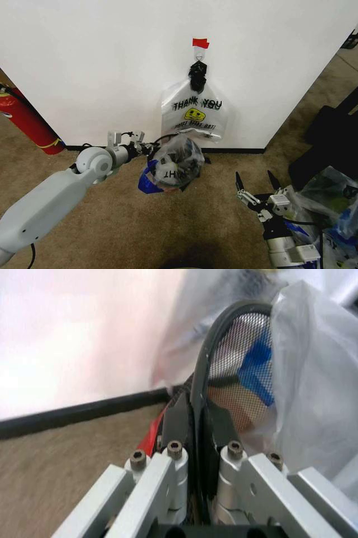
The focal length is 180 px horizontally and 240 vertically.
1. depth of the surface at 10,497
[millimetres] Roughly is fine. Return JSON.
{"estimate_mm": 339}
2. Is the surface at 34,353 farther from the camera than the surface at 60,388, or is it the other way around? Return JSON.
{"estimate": "surface at 60,388"}
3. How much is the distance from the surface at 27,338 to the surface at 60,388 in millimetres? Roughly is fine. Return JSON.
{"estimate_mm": 99}
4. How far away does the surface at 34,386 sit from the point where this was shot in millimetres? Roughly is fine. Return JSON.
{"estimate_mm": 300}
